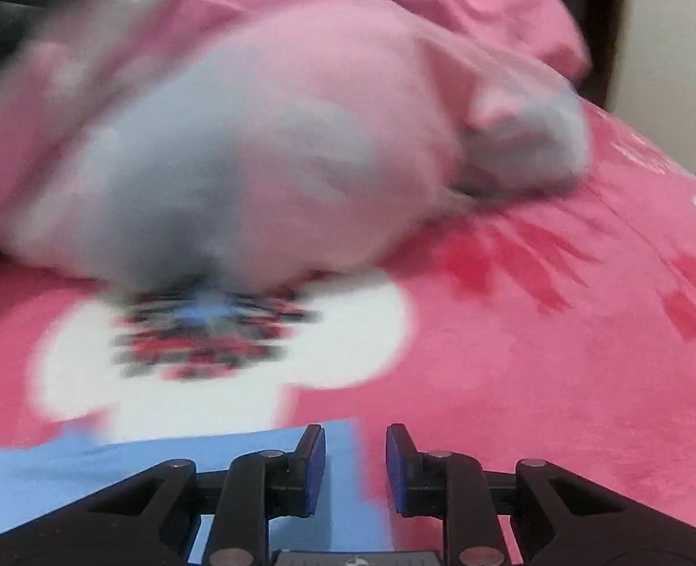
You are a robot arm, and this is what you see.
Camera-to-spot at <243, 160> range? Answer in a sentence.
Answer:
It's roughly 7.9 in from the lens.
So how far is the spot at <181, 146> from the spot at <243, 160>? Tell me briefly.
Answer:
Looks like 1.4 in.
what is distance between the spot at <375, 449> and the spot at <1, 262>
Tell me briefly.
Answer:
Somewhere around 14.8 in.
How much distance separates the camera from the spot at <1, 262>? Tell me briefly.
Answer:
About 12.2 in from the camera.
